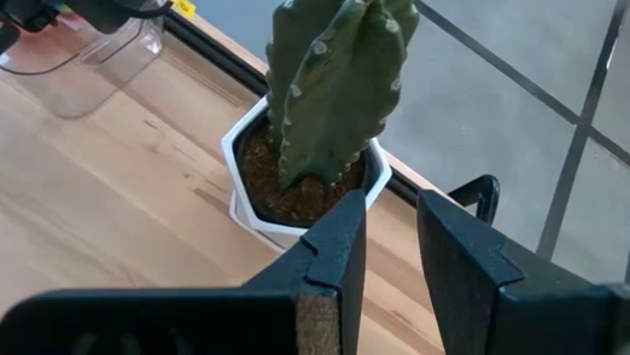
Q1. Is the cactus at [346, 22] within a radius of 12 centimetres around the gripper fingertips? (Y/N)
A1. Y

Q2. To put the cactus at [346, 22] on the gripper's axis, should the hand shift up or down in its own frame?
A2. up

